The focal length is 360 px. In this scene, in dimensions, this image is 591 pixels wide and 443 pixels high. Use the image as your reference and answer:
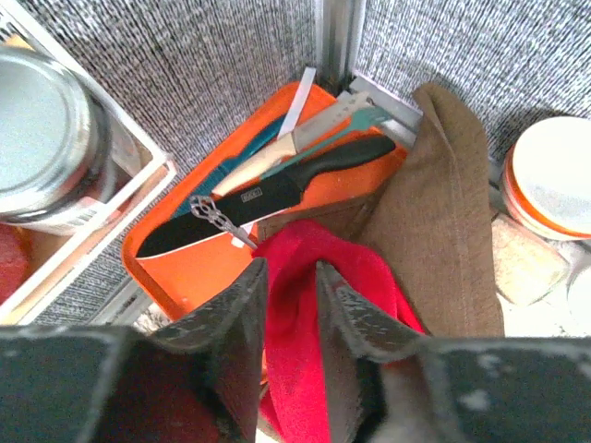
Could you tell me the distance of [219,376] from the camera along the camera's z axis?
5.4 cm

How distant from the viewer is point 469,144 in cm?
32.9

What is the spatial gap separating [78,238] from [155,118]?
0.612 feet

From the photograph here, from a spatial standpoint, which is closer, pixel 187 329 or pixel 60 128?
pixel 187 329

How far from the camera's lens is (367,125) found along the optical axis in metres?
0.412

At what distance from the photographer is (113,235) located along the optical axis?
0.199m

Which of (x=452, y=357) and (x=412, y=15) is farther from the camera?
(x=412, y=15)

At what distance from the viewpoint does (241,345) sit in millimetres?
76

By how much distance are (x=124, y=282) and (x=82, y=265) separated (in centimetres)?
27.9

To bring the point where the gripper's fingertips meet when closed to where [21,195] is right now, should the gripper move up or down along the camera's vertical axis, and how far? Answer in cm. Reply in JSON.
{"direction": "up", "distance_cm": 2.8}

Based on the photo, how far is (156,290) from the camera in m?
0.381

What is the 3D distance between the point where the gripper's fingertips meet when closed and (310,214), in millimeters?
249

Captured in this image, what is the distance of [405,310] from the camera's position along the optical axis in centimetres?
31.8

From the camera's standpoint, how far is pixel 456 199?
1.062ft

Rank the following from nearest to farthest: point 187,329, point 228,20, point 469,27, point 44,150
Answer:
point 187,329 < point 44,150 < point 228,20 < point 469,27

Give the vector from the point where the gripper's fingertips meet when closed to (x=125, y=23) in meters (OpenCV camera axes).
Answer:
(-0.112, -0.156, 0.099)

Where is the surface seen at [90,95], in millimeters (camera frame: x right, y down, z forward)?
(-82, -51, 143)

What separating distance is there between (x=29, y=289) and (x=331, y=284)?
0.457 feet

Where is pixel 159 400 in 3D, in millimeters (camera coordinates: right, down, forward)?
(-15, 20, 40)

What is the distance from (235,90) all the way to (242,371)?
1.153ft

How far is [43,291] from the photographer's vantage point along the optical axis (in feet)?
0.555

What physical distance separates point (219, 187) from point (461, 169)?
249 millimetres

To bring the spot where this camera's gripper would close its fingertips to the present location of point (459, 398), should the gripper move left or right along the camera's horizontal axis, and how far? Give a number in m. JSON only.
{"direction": "right", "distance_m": 0.021}

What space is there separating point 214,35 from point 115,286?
30.9 centimetres

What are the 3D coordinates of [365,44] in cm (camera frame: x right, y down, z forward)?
(8.5, -21.7, 43.7)

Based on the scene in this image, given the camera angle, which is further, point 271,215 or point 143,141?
point 271,215

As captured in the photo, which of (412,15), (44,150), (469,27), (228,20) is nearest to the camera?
(44,150)
